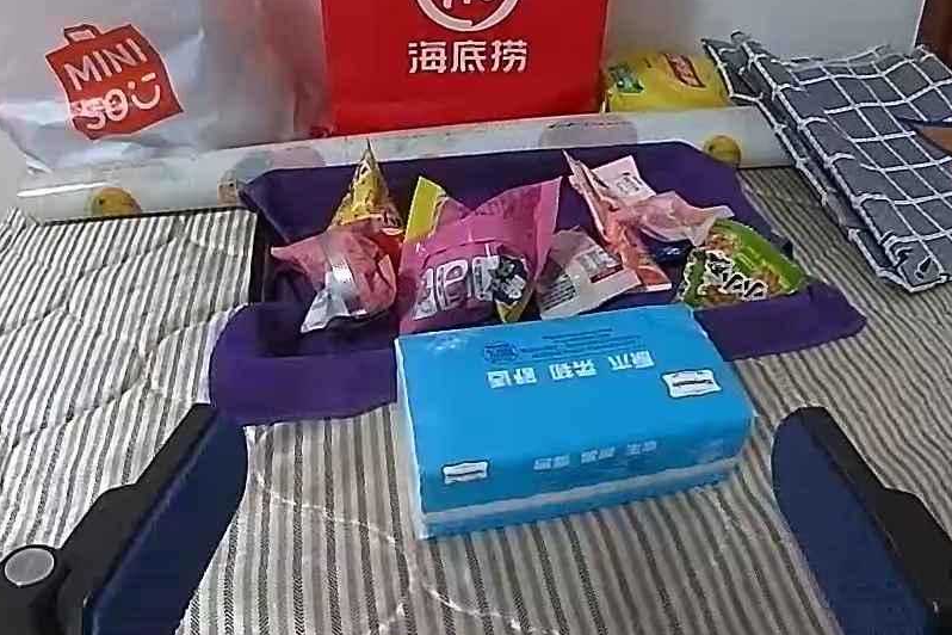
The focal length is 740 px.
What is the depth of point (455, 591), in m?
0.289
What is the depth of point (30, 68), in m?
0.467
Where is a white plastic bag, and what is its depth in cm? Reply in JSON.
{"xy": [102, 1], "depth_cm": 44.1}
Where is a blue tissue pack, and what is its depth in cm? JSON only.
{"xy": [525, 421], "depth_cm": 30.3}
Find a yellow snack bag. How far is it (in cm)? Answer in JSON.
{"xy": [638, 82], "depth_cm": 64.8}
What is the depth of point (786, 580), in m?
0.290
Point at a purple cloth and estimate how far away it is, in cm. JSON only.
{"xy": [267, 368], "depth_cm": 35.3}
